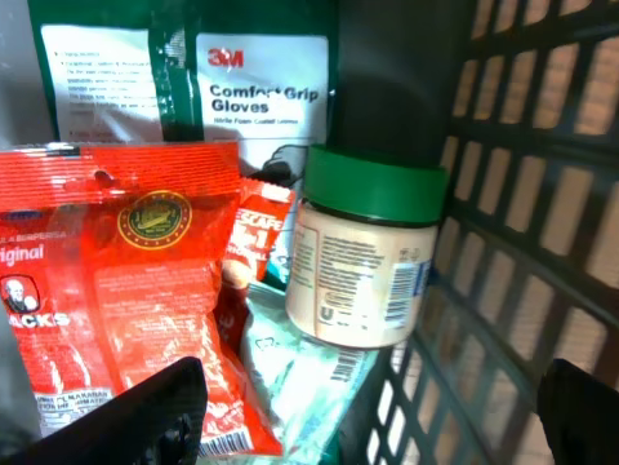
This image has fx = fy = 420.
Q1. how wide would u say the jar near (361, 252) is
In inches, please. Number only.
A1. 2.5

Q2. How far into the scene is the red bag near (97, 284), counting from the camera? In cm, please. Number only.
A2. 17.5

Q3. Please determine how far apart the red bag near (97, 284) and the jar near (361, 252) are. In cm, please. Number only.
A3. 11.2

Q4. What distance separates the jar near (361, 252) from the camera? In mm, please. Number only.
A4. 178

